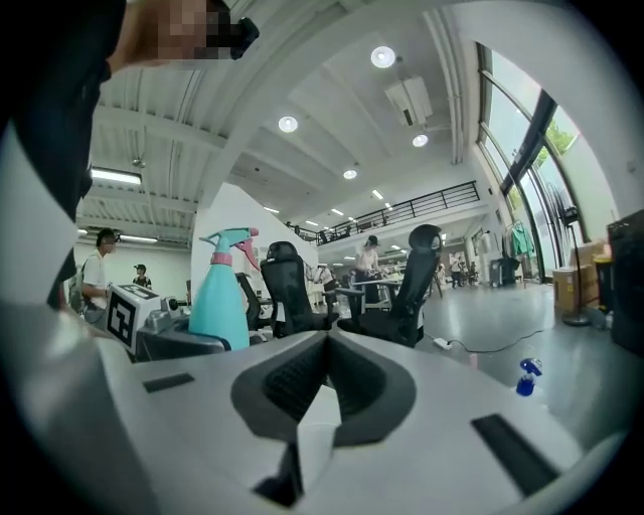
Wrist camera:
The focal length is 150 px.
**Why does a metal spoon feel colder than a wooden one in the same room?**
Metal conducts heat away from your hand faster than wood does.

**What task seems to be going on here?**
No clear task can be made out, as the gripper isn't visibly handling any object.

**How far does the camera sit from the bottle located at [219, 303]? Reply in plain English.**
About 154mm from the camera.

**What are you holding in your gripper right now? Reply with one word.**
Nothing

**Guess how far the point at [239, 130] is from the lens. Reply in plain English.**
It's 1183mm away.

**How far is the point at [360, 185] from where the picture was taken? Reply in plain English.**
About 6740mm.

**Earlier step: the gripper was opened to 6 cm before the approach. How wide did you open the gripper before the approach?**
6 cm

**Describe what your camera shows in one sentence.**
A wide fisheye view shows a bright, high-ceilinged workspace with black office chairs, spray bottles, several people and tall windows on the right.

